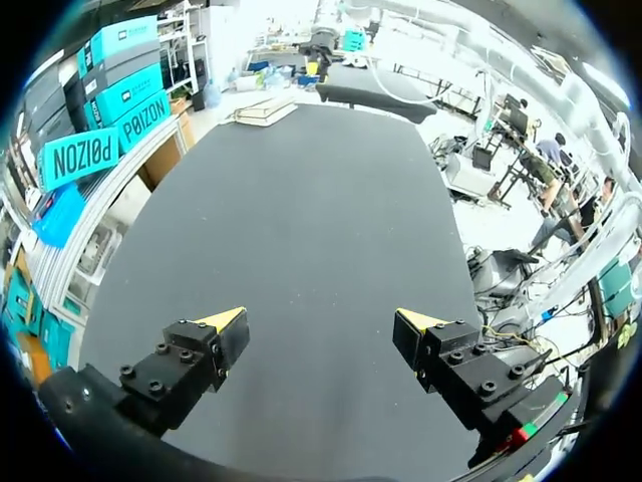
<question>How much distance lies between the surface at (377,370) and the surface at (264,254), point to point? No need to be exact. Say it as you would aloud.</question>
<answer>two hundred thirty-two millimetres</answer>
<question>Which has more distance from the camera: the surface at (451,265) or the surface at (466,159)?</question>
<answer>the surface at (466,159)</answer>
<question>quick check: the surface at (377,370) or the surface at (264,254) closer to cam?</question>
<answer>the surface at (377,370)</answer>
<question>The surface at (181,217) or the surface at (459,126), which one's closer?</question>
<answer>the surface at (181,217)</answer>
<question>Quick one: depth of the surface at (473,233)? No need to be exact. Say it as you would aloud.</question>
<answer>one thousand four hundred twenty-seven millimetres</answer>
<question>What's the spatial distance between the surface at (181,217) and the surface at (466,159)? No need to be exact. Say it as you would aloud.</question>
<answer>two thousand one hundred two millimetres</answer>
